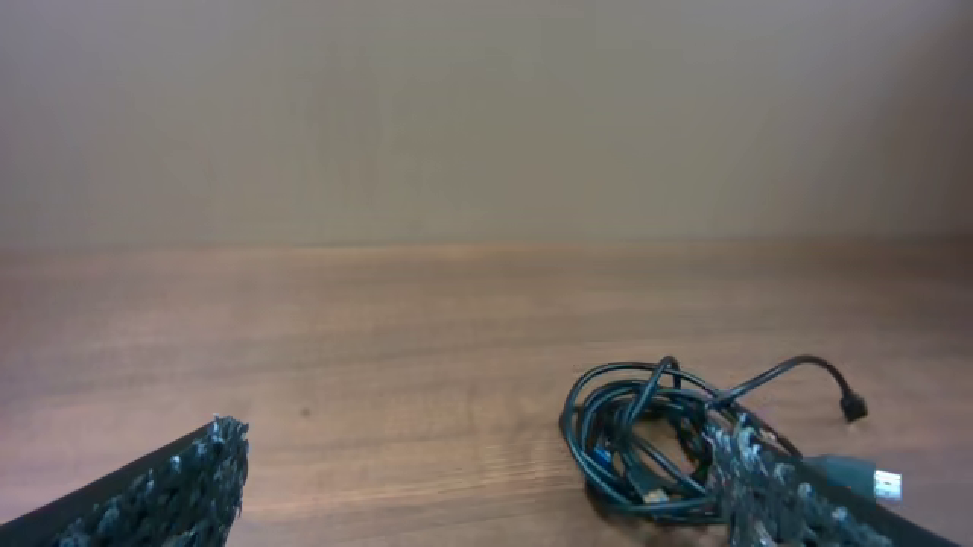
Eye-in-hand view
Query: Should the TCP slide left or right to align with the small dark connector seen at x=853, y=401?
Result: Right.
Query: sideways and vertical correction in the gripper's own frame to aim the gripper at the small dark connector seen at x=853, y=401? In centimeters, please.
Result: 28 centimeters to the right / 18 centimeters down.
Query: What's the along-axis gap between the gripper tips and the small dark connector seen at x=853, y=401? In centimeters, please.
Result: ~22 centimeters.
